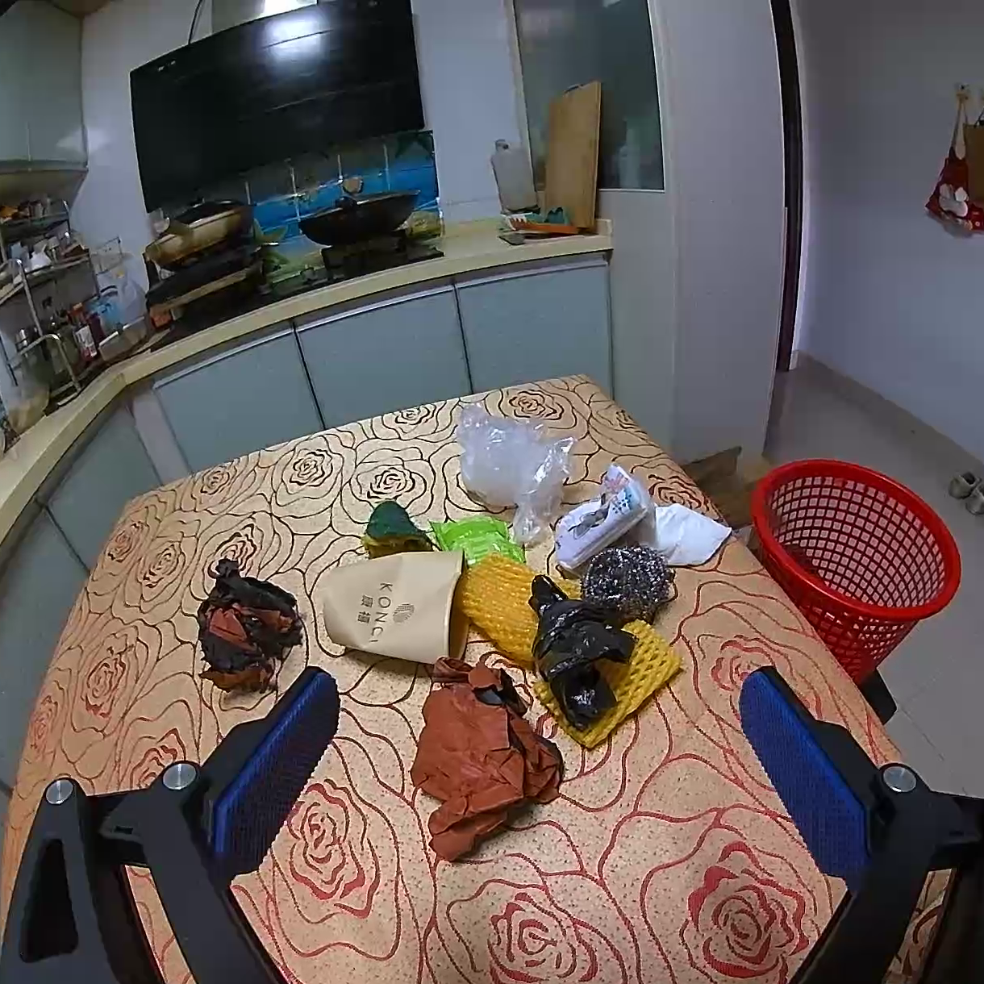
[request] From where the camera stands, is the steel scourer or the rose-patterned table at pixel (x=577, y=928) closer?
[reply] The nearer one is the rose-patterned table.
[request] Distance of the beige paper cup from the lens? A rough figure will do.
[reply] Close to 30 centimetres.
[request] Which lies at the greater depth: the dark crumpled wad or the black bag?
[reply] The dark crumpled wad, it's more distant.
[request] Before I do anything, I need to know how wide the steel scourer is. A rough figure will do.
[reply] roughly 6 centimetres
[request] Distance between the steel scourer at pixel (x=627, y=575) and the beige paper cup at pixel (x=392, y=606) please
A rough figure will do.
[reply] My estimate is 14 centimetres.
